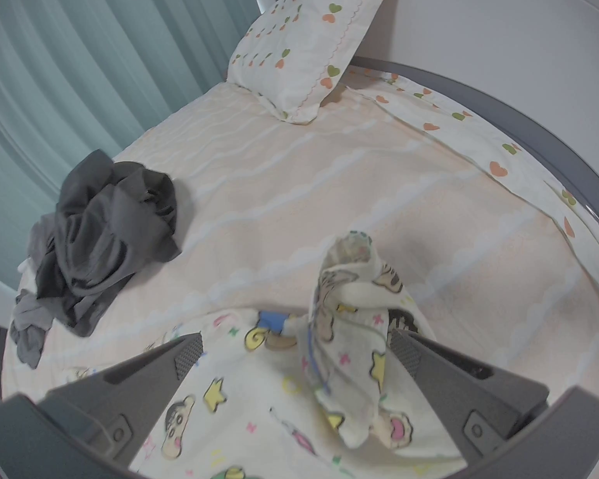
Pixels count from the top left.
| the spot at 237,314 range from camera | 14.0 cm |
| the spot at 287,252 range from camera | 17.6 cm |
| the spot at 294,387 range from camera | 10.3 cm |
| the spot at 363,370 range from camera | 9.0 cm |
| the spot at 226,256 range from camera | 18.9 cm |
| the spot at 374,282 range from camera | 13.0 cm |
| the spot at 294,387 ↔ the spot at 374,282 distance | 8.4 cm |
